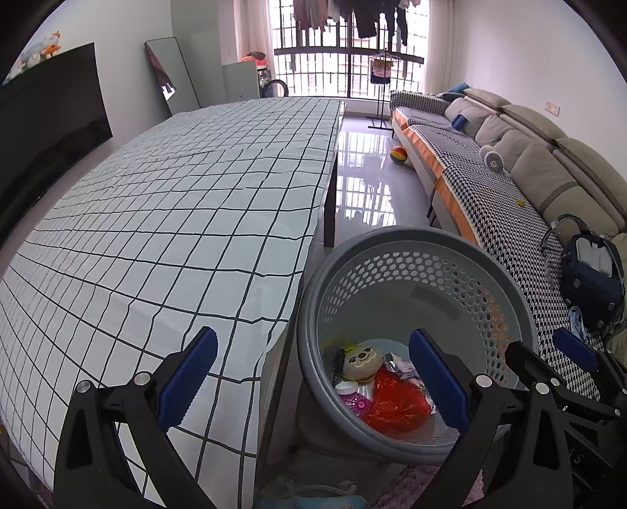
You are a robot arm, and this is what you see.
Operator: Give a pixel on a checked tablecloth, and its distance along the optical axis in cm.
Robot: <176, 203>, 29.5 cm
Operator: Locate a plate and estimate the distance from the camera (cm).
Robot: No plate visible
Operator: Are the camera and the point at <203, 205> more than 20 cm apart?
Robot: Yes
Operator: What's the extra depth of the point at <368, 105> beyond the point at <117, 183> in cm?
Robot: 266.1
